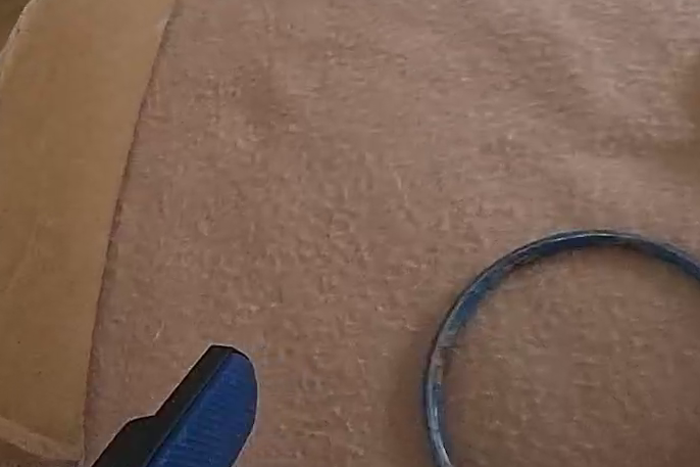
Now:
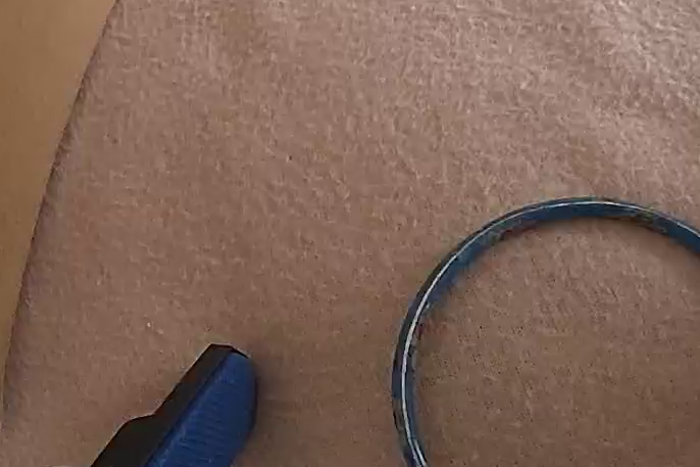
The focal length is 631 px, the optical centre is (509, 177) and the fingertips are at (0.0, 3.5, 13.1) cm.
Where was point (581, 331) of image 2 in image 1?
[564, 347]
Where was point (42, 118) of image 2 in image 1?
[96, 197]
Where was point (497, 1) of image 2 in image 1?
[485, 58]
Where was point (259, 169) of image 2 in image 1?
[289, 227]
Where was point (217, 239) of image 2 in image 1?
[256, 289]
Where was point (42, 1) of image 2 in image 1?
[84, 96]
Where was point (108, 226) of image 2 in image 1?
[162, 285]
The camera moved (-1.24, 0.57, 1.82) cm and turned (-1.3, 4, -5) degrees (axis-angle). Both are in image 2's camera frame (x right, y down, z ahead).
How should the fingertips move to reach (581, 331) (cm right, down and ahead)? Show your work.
Same point in image 1: (564, 347)
Lens distortion: small
Corrected for the turn = (564, 347) rotated by (1.3, -4, 5) degrees = (505, 333)
Parallax in x = 505 − 581 = -76 px
Pixels from centre = 505 − 509 = -4 px
Depth = (focal length × move right − pixels from centre × move ahead) ÷ parallax = (631 × (-1.24) − (-4) × 1.82) ÷ (-76) = (-782.44 − (-7.28)) ÷ (-76) = -775.16 ÷ (-76) = 10.2 cm
Right of the camera = (x − centre x) × depth ÷ focal length = (581 − 509) × 10.2 ÷ 631 = 1.2 cm
Down from the camera = (y − centre y) × depth ÷ focal length = (331 − 177) × 10.2 ÷ 631 = 2.5 cm
From the fingertips = (right, down, depth) − fingertips = (1.2, 2.5, 10.2) − (0.0, 3.5, 13.1) = (1.2, -1.0, -2.9) cm
If I closed now, would that point be between the fingertips? maybe
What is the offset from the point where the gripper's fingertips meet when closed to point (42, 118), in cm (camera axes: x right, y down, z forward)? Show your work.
Same point in image 1: (96, 197)
Lens distortion: too large to triangulate
Estimated depth ≈ 11.8 cm
Right of the camera ≈ -11.0 cm
Down from the camera ≈ -1.4 cm
From the fingertips = (right, down, depth) − fingertips = (-11.0, -1.4, 11.8) − (0.0, 3.5, 13.1) = (-11.0, -4.9, -1.3) cm
If I closed now, would that point be between the fingertips? no
